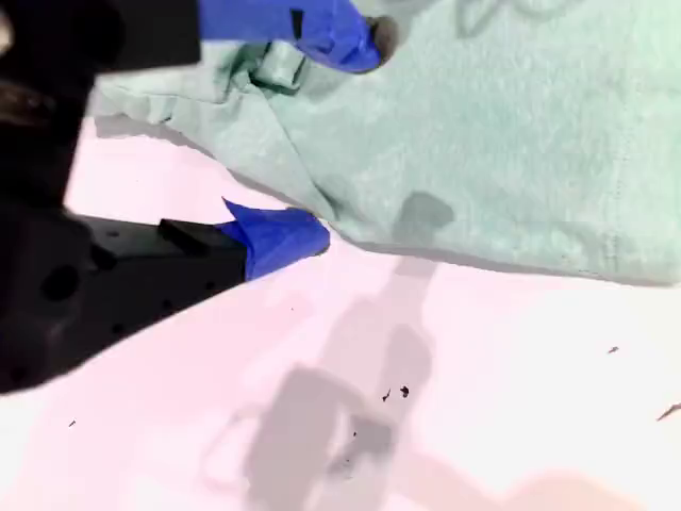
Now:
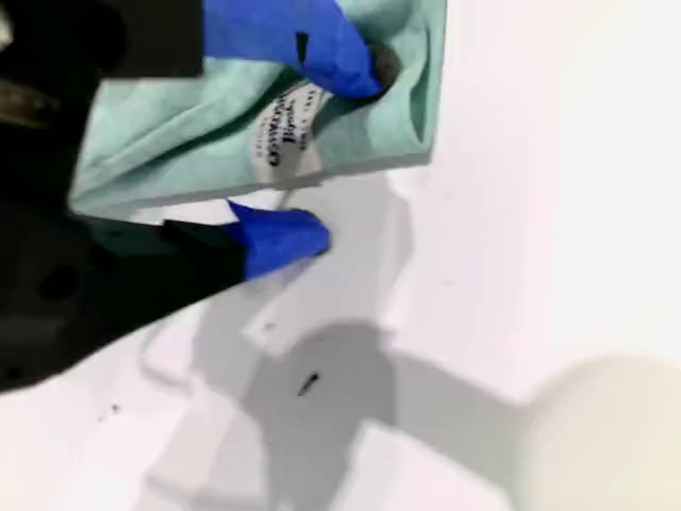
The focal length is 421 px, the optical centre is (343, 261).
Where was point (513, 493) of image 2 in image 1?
out of view
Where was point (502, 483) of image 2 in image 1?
out of view
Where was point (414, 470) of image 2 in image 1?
out of view
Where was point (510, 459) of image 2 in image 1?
out of view
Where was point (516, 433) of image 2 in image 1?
out of view
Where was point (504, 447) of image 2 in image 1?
out of view
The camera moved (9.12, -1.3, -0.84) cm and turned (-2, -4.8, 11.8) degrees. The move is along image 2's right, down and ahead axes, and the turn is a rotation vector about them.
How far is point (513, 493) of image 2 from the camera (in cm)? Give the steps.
Same point in image 1: out of view, so can't triangulate
Estimated depth ≈ 6.8 cm
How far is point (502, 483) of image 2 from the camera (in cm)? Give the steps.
Same point in image 1: out of view, so can't triangulate
Estimated depth ≈ 6.9 cm
